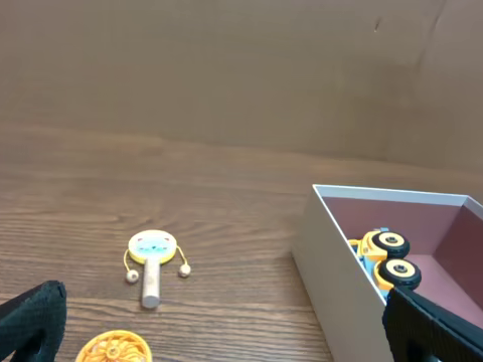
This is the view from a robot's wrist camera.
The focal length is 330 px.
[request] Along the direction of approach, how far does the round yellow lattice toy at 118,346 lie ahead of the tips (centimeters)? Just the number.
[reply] 8.3
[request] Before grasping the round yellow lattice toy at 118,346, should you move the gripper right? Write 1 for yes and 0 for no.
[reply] 0
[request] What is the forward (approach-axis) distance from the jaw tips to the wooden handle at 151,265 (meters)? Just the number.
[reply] 0.174
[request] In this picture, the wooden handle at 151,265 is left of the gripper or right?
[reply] left
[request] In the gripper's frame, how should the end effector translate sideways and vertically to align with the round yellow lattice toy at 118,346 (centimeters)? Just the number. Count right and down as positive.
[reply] (-7.6, 13.2)
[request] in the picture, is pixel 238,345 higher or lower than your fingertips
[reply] lower
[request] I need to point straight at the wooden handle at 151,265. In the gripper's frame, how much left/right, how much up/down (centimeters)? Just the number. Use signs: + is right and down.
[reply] (-7.3, 13.7)
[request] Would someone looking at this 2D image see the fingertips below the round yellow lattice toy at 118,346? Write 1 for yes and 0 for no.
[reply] 0
